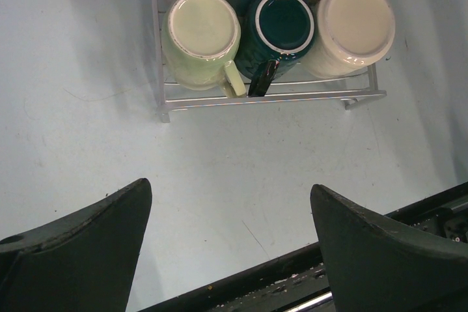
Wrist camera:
<question>In the picture, if the dark teal mug at (x=279, y=27) slid a little to the right, would the sideways gap between the dark teal mug at (x=279, y=27) and the glossy pale green mug at (x=200, y=28) widen?</question>
<answer>yes</answer>
<question>For the glossy pale green mug at (x=200, y=28) to have a larger x coordinate than the dark teal mug at (x=279, y=27), which way must the x-axis increase across the image: left or right?</question>
<answer>left</answer>
